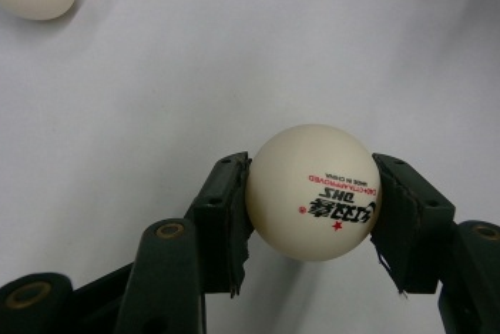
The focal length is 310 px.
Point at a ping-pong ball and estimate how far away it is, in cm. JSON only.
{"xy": [312, 191], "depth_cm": 6.6}
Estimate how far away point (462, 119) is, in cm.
16.2
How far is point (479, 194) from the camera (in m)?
0.154
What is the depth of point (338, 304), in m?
0.139
